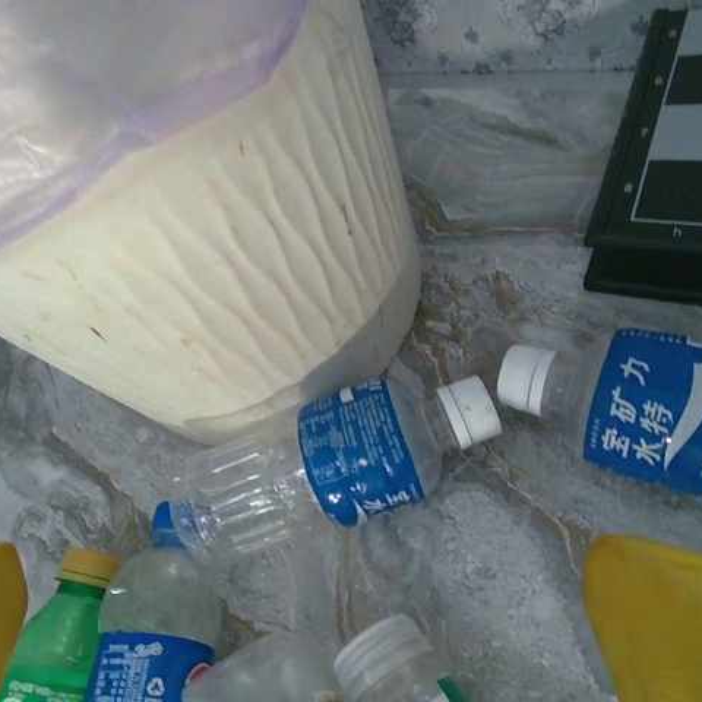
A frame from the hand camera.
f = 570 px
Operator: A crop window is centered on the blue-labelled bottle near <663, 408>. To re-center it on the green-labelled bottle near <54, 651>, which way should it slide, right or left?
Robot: left
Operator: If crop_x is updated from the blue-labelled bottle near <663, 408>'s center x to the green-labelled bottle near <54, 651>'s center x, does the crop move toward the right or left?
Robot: left
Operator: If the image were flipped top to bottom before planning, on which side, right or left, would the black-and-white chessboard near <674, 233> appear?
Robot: right
